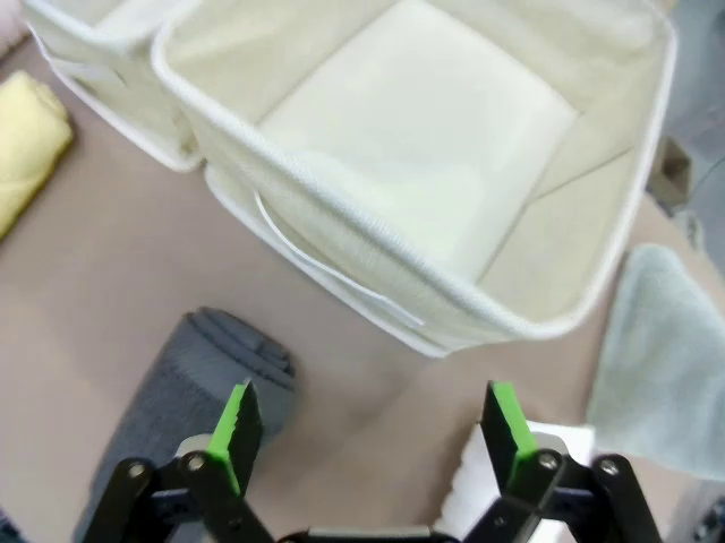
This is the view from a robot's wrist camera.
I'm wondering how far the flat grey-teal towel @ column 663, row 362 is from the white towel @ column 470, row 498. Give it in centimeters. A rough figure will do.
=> 16
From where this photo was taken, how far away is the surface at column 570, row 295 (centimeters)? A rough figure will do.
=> 16
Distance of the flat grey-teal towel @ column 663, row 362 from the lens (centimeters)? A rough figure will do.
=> 22
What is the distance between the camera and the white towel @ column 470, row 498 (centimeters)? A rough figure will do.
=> 22
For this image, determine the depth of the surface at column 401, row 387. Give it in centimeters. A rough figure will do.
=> 27
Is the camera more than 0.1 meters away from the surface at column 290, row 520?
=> yes
